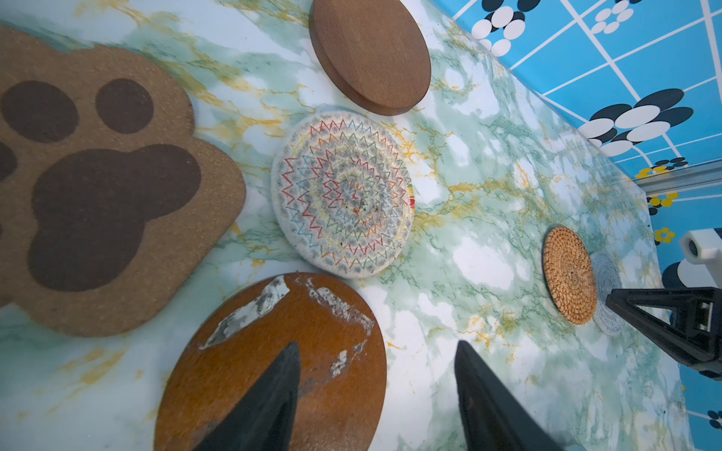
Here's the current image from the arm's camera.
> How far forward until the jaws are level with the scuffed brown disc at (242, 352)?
That'd be 17 mm.
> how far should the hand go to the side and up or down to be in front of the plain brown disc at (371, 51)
2 mm to the left and 102 mm up should do it.
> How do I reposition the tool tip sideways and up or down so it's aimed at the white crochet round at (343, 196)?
Shift it 20 mm to the left and 21 mm up.
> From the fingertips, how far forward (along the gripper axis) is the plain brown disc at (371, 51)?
Roughly 165 mm ahead of the tips.
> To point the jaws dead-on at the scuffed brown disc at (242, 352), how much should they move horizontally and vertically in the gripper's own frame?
Aligning the claw with the scuffed brown disc at (242, 352) in the tool frame takes 62 mm to the left and 22 mm down.
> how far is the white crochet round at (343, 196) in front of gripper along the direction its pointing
Estimated 90 mm.
